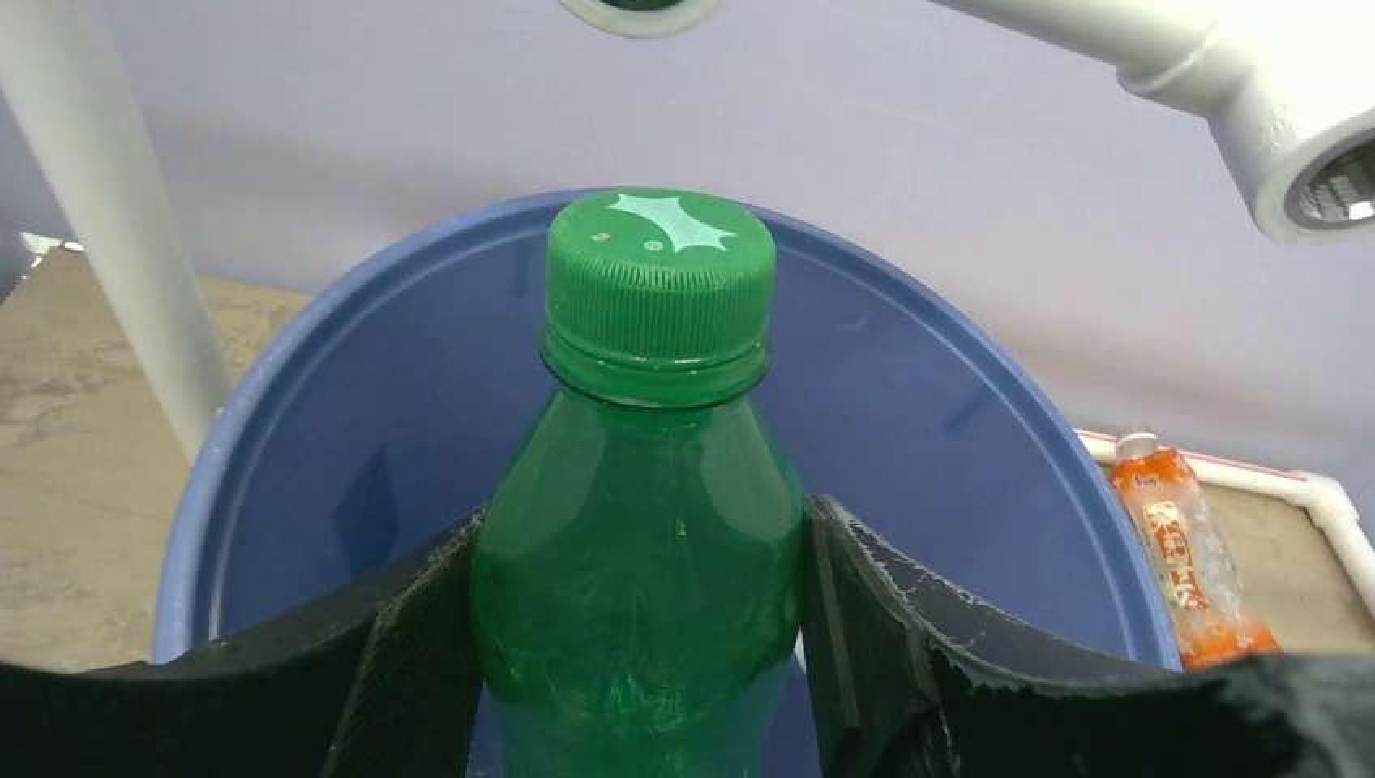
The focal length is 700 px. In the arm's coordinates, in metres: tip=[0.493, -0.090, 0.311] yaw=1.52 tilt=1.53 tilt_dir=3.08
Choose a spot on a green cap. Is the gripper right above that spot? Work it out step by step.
Green cap: at (660, 300)
Spot straight below the gripper: (662, 507)
Offset right in the picture ≈ -0.016 m
Offset up in the picture ≈ -0.012 m (as if seen from straight overhead; perspective puts the point's pixel above the landing spot)
Picture right, in the arm's axes = (cos(yaw), sin(yaw)) = (cos(1.52), sin(1.52)) = (0.051, 0.999)
Picture up, in the arm's axes = (-sin(yaw), cos(yaw)) = (-0.999, 0.051)
Move = offset right × picture right + offset up × picture up = -0.016 × (0.051, 0.999) + (-0.012) × (-0.999, 0.051) = (0.011, -0.017) m
Goal = tip + move = (0.493, -0.090) + (0.011, -0.017) = (0.504, -0.107) m
Length of the move = √(0.011² + (-0.017)²) = 0.02025 m
Lined up (within 0.02 m)? 0.02025 ≥ 0.02, so no
